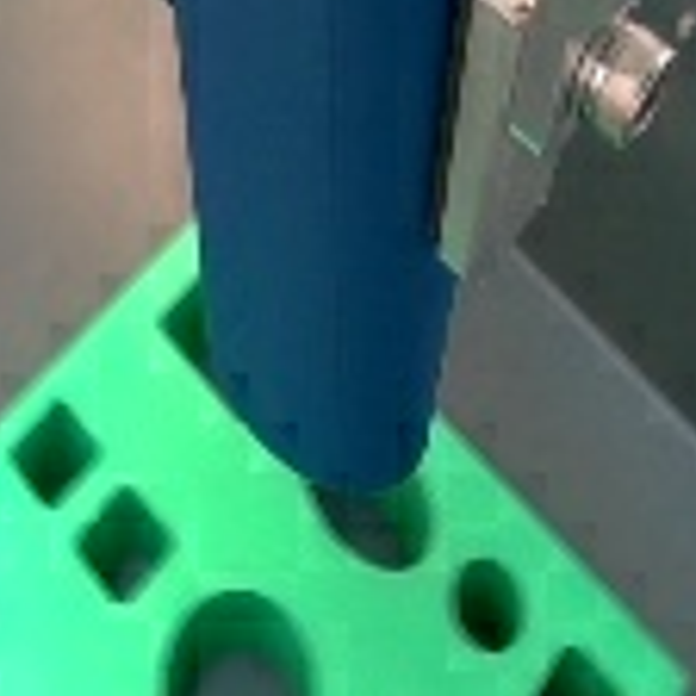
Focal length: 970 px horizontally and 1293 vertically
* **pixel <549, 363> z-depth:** 18 inches.
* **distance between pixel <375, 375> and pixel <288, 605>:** 8 inches.
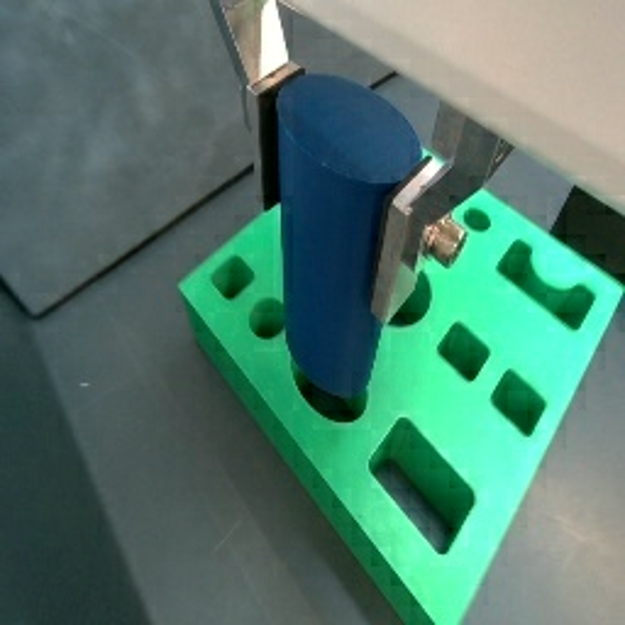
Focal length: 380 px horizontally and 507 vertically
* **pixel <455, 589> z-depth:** 7 inches.
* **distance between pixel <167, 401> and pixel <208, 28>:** 11 inches.
